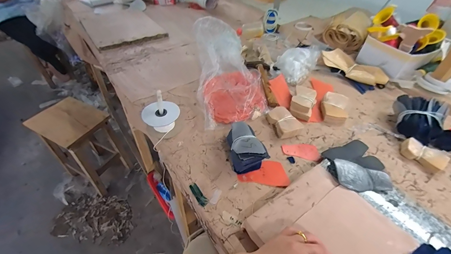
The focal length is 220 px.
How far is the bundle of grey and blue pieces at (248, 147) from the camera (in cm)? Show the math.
Edge pixels: (235, 122), (254, 170)
Real span ≈ 12.3 cm
Span in the image = √((254 − 235)² + (170 − 122)²) = 52 px
Depth = focal length × real span / span in the image = 220 × 12.3 / 52 = 52.0 cm
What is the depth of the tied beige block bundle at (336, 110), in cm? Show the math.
Edge pixels: (334, 92), (334, 125)
Real span ≈ 9.7 cm
Span in the image = 125 − 92 = 33 px
Depth = focal length × real span / span in the image = 220 × 9.7 / 33 = 64.7 cm
